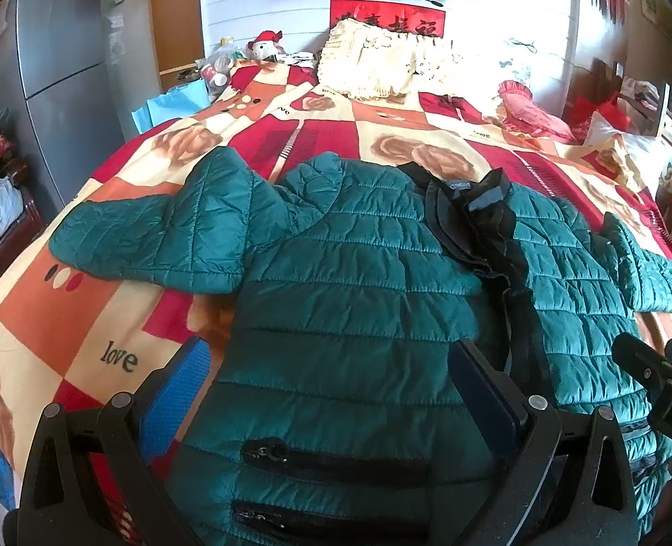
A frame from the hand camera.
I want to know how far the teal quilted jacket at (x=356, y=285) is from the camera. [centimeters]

About 23.3 cm

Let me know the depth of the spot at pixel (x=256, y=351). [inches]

About 7.7 in

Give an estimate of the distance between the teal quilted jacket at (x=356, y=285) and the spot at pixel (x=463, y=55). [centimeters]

About 122.5 cm

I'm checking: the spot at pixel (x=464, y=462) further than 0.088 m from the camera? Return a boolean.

True

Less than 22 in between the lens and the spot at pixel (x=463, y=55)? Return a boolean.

False

